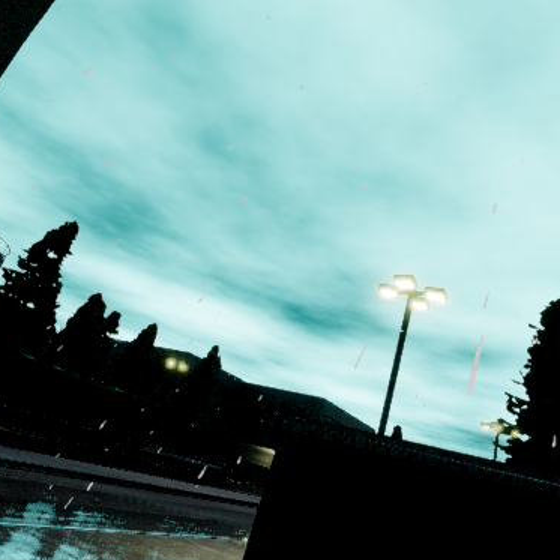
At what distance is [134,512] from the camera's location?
21485mm

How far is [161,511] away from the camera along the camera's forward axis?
2403 centimetres

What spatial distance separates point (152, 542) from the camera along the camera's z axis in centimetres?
1516

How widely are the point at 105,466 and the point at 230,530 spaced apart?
53.8ft

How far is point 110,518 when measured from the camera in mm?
18726

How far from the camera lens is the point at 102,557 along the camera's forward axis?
12086 millimetres

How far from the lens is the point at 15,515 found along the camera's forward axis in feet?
50.2

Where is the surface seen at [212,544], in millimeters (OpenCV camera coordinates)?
(-2128, 9187, 17513)

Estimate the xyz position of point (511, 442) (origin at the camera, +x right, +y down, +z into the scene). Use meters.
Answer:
(11.65, 8.10, 22.76)

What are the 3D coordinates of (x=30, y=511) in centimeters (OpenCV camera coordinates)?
(-750, 718, 1644)

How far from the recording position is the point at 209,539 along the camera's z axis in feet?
59.8

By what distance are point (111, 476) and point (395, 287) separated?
72.4 feet

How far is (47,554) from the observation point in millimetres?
11186

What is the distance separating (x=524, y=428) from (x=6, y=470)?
24.0m

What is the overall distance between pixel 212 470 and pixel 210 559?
33.1 meters

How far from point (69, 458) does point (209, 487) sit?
13.6 metres

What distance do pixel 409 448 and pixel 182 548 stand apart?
12.5 meters

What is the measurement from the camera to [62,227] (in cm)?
4510
